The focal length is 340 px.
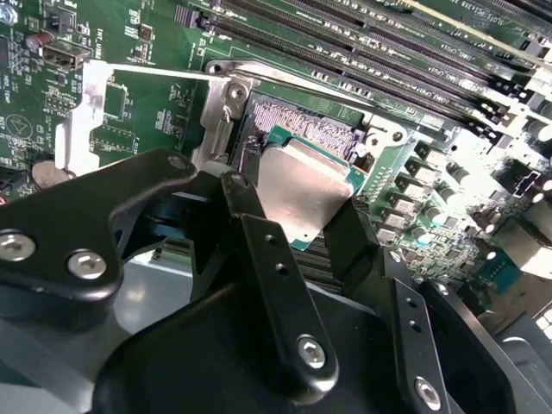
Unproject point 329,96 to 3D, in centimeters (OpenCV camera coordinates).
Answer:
(2.5, -5.1, 15.9)

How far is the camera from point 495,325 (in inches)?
8.42

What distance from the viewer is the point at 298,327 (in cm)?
6.6

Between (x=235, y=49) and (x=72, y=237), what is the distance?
114mm

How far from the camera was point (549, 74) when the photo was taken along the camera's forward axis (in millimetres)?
144

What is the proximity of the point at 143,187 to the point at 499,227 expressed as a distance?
0.21 m

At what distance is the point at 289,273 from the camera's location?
8.0 centimetres

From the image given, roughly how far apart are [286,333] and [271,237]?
0.101 feet

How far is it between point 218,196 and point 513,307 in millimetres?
203

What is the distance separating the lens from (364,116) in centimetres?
16.5

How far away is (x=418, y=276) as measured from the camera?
0.741ft

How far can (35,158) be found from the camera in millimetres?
175

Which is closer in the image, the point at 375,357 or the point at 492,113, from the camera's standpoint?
the point at 375,357

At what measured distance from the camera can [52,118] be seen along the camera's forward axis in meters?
0.16

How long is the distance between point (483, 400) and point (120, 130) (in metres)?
0.18

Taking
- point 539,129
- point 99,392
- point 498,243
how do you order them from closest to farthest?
point 99,392, point 539,129, point 498,243

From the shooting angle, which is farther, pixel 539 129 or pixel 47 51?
pixel 539 129

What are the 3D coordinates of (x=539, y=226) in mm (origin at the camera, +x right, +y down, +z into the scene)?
(147, 12, 188)

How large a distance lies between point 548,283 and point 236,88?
20.2 cm

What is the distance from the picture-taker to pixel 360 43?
0.479 feet

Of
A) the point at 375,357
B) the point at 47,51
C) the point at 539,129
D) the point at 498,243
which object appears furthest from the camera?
the point at 498,243

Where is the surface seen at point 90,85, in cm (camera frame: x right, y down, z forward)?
(-6.1, -3.9, 11.1)

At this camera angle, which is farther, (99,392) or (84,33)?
(84,33)
